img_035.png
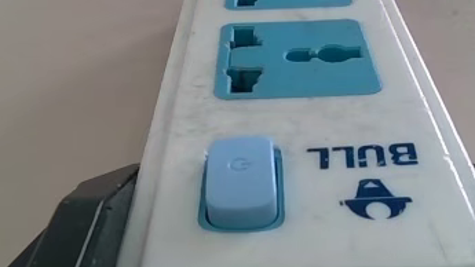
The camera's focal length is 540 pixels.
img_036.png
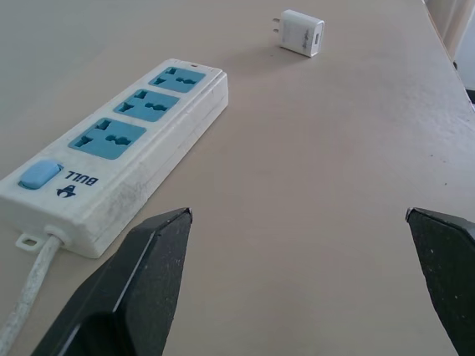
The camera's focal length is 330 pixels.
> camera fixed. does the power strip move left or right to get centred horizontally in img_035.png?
left
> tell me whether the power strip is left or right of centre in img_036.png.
left
